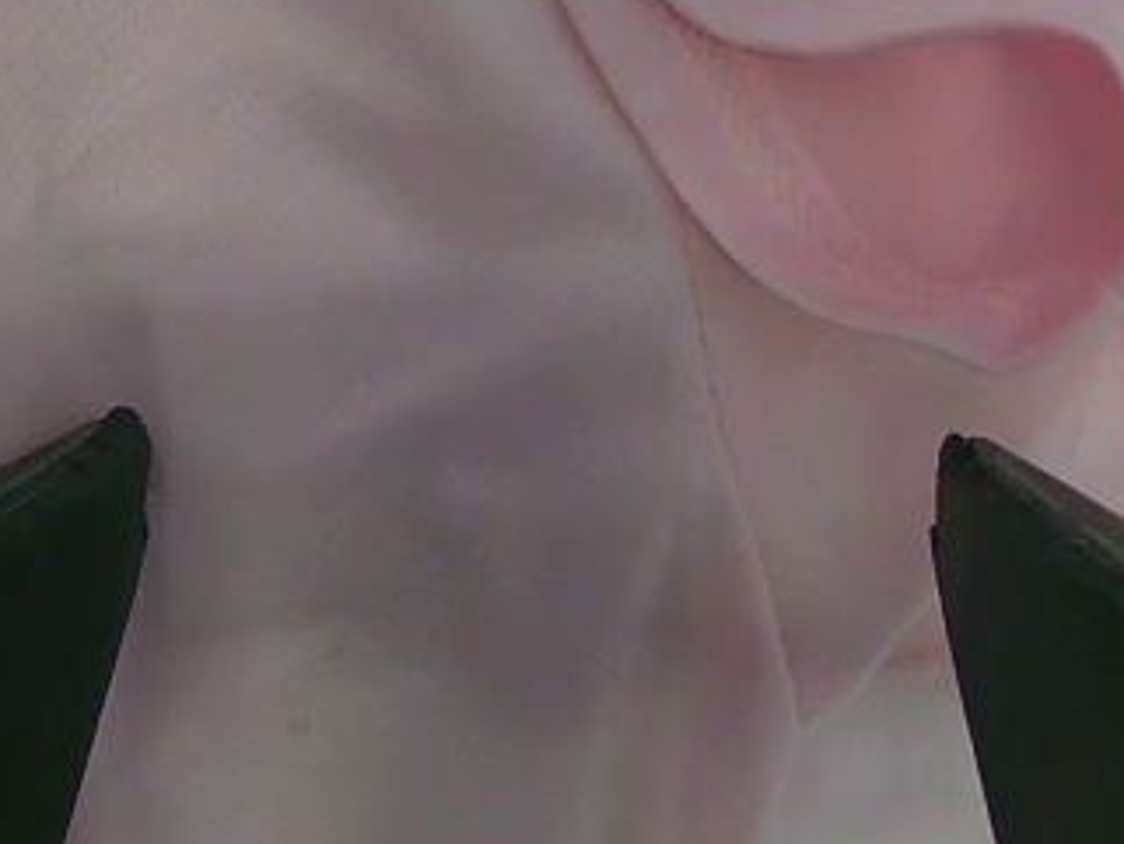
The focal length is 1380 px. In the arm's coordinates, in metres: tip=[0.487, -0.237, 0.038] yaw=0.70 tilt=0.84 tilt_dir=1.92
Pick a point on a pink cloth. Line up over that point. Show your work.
Pink cloth: at (583, 5)
Where the gripper would land: (486, 424)
Offset right in the image ≈ 0.011 m
Offset up in the image ≈ 0.051 m
Image right, in the arm's axes = (cos(yaw), sin(yaw)) = (cos(0.70), sin(0.70)) = (0.765, 0.644)
Image up, in the arm's axes = (-sin(yaw), cos(yaw)) = (-0.644, 0.765)
Move = offset right × image right + offset up × image up = 0.011 × (0.765, 0.644) + 0.051 × (-0.644, 0.765) = (-0.024, 0.046) m
Target = tip + move = (0.487, -0.237) + (-0.024, 0.046) = (0.463, -0.191) m
Distance to move = √((-0.024)² + 0.046²) = 0.052 m
Already lined up (within 0.02 m)? 0.052 ≥ 0.02, so no
